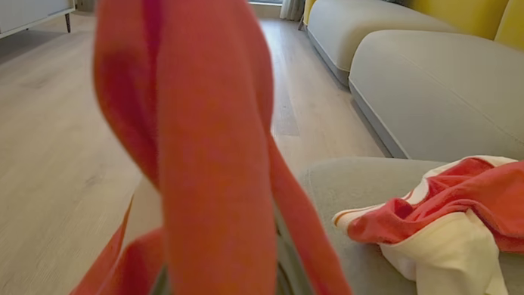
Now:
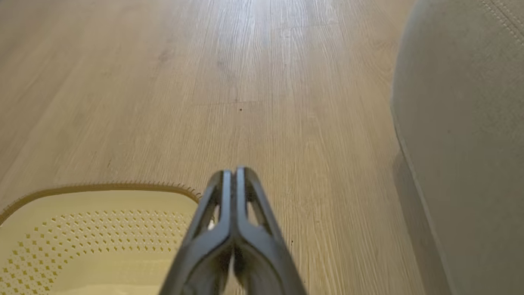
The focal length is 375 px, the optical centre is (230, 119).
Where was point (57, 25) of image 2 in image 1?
[0, 130]
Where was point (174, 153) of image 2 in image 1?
[73, 284]
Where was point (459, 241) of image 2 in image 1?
out of view
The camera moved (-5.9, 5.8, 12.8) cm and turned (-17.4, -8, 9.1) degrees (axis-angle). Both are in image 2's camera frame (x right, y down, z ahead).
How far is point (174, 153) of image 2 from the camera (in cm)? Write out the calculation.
Match in image 1: (73, 284)
Lens distortion: small
With the camera's turn undone = (73, 284) rotated by (17.4, 8, -9.1) degrees = (158, 173)
Shift in y = 173 - 153 = 20 px
Pixels from centre = 173 - 119 = 54 px
Depth = (focal length × move down - pixels from centre × move ahead) / shift = (375 × 5.8 - 54 × 12.8) / 20 = (2175 - 691.2) / 20 = 1483.8 / 20 = 74.2 cm
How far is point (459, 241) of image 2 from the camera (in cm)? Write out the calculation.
Match in image 1: out of view, so can't triangulate
Depth ≈ 35.1 cm
